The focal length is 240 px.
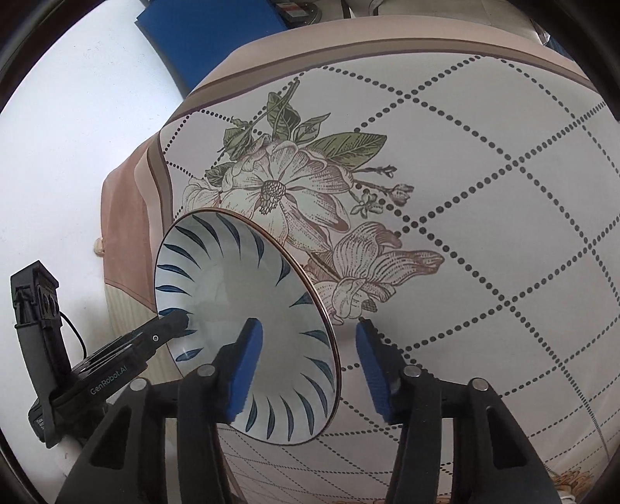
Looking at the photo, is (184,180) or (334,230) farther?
(184,180)

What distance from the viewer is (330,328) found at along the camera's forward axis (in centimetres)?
10.3

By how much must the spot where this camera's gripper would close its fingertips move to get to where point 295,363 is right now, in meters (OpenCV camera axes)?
(-0.010, 0.031, 0.022)

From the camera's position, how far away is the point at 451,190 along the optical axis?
93mm

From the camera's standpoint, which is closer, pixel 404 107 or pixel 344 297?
pixel 404 107

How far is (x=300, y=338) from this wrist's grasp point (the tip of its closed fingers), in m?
0.017

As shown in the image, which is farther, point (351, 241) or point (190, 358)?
point (190, 358)

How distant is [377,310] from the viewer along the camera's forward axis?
0.396 feet

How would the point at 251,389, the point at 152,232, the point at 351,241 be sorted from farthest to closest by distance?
the point at 152,232 → the point at 251,389 → the point at 351,241

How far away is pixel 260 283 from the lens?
0.153m

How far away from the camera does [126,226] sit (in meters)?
0.274

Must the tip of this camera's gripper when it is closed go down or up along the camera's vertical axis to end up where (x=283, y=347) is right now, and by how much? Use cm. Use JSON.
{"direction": "down", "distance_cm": 2.1}

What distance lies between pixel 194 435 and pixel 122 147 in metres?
0.603

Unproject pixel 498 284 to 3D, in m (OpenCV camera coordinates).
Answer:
(0.091, 0.010, 0.087)

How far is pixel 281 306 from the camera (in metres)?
0.147

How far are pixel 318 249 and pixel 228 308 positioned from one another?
94 millimetres

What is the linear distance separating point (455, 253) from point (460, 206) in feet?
0.073

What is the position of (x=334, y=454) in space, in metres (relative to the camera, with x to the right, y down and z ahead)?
(0.023, 0.162, 0.154)

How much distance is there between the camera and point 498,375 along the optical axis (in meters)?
0.089

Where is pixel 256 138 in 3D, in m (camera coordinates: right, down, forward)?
(-0.034, -0.083, 0.141)

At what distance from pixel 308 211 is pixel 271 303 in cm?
6.4

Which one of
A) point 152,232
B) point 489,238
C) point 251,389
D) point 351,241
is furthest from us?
point 152,232

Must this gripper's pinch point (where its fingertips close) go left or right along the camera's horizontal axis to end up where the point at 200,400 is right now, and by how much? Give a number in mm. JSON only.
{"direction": "left", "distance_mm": 35}

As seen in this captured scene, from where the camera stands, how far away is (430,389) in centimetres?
6.4

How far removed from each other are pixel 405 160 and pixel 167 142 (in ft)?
0.653

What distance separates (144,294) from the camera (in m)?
0.273

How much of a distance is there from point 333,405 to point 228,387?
0.063 metres
